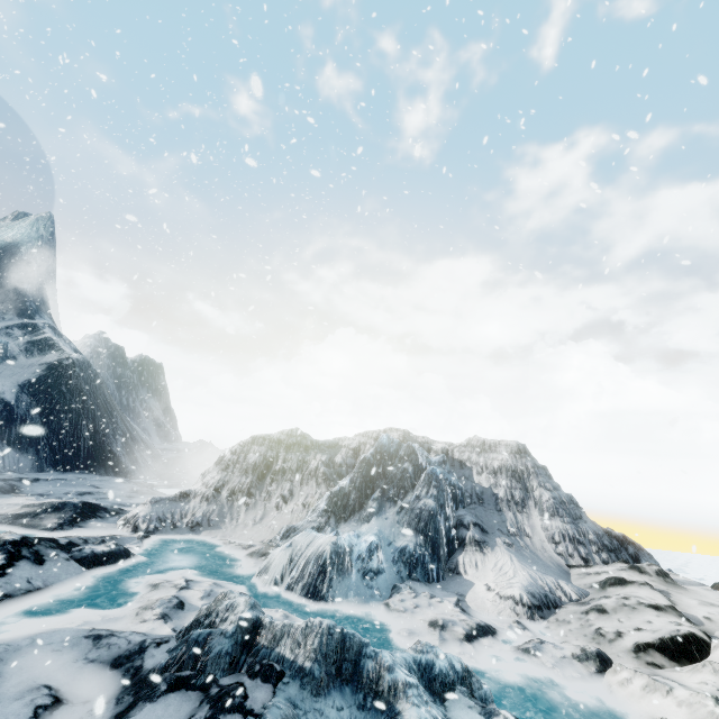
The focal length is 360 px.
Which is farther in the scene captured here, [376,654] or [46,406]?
[46,406]

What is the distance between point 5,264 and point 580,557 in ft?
211

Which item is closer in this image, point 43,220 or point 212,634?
point 212,634

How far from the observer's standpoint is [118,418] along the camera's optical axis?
3653cm

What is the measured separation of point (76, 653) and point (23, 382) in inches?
1361

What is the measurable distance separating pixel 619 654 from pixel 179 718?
357 inches

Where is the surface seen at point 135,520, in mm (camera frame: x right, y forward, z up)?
(-9410, 15094, -6769)

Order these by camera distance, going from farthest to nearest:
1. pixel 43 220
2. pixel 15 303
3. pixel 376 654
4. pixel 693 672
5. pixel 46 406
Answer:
1. pixel 43 220
2. pixel 15 303
3. pixel 46 406
4. pixel 693 672
5. pixel 376 654

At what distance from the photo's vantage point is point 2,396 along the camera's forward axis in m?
28.7

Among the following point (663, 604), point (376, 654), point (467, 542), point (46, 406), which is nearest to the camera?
point (376, 654)

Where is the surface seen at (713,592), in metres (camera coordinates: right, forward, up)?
(11.48, 11.64, -7.55)

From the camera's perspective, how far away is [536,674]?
301 inches

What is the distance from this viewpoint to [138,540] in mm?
13492

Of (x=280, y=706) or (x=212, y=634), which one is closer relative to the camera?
(x=280, y=706)

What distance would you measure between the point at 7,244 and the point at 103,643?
62.5m

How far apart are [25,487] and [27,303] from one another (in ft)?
102

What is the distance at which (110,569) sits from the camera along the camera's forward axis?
10734 millimetres

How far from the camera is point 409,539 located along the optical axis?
13414 mm

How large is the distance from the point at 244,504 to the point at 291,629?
12852 mm

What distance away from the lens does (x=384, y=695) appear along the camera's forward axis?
17.5 ft

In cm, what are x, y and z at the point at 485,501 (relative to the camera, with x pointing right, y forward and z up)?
(582, 1655, -654)

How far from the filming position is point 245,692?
16.3 feet

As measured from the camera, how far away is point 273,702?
16.0 feet
